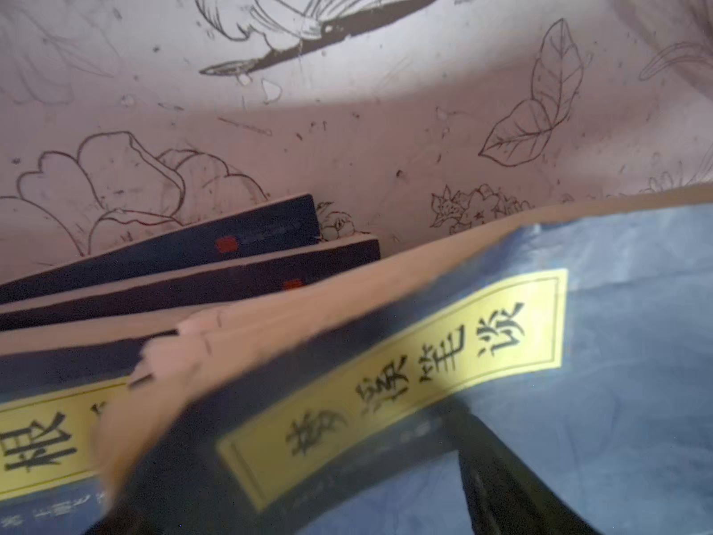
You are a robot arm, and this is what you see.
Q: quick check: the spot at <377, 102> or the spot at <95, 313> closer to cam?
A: the spot at <95, 313>
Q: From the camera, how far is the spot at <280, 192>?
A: 11.9 centimeters
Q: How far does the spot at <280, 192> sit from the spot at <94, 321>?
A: 7.2 centimeters
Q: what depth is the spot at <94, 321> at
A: 8.5 centimeters
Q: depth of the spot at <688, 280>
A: 8.7 centimeters
